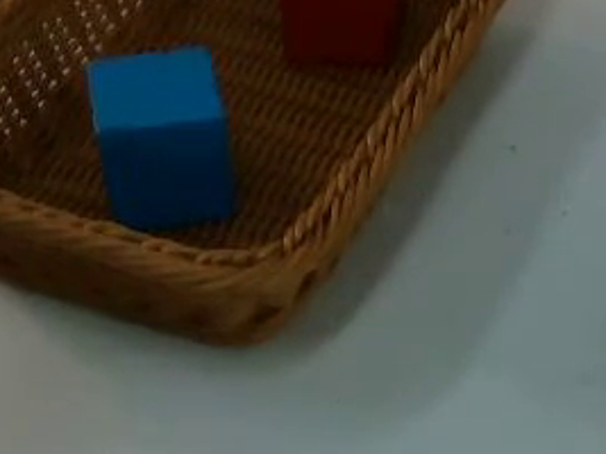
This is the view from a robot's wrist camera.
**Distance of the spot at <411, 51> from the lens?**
It's 0.651 m away.

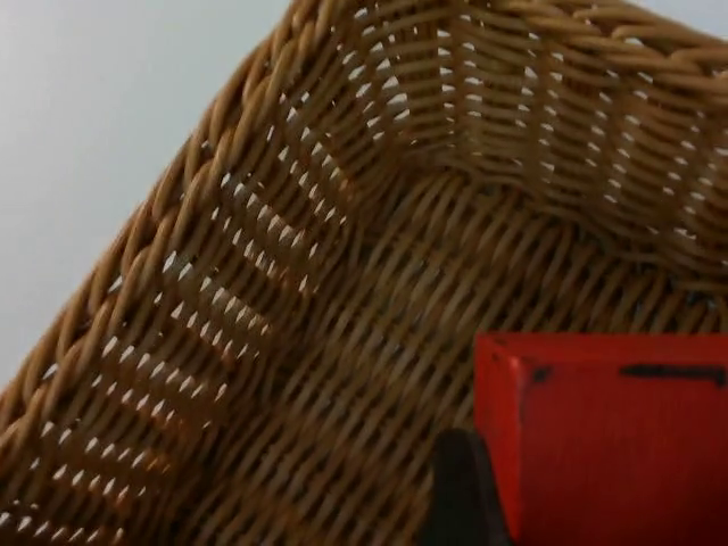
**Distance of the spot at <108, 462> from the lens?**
It's 0.184 m away.

